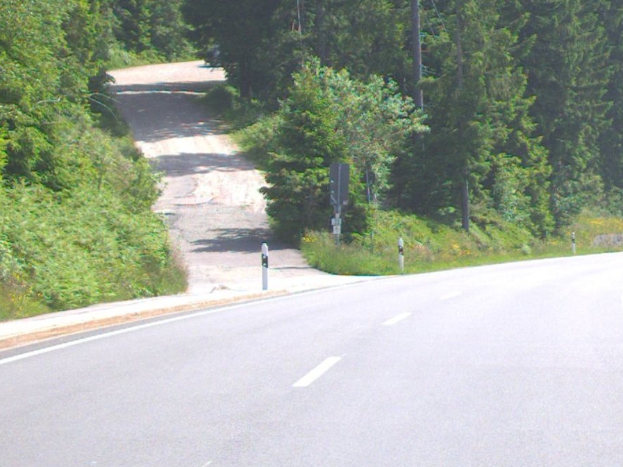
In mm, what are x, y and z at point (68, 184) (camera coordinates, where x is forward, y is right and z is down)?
(51135, -5168, -1049)

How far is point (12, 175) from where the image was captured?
46525 mm

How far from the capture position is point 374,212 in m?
78.0

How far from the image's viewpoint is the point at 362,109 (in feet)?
260

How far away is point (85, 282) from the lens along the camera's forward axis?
138 feet

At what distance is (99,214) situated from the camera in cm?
4974

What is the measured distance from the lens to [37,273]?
4057cm

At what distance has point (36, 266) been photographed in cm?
4091

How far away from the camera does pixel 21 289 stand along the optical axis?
39.6 metres

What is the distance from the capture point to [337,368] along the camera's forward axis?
74.0ft
